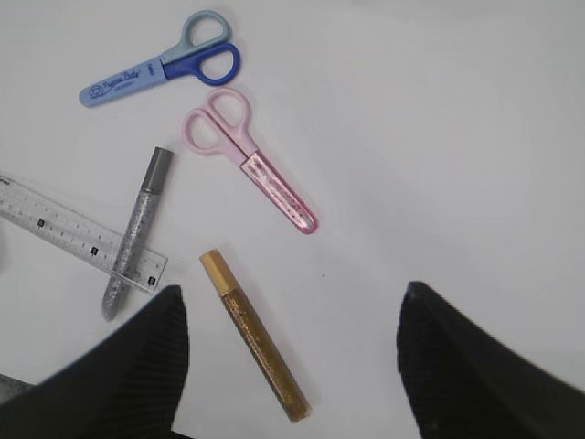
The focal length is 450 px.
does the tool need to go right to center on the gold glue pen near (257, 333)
No
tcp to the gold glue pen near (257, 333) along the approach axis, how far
14.3 cm
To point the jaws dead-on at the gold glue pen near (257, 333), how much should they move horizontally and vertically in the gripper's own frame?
2.0 cm left; 13.6 cm down
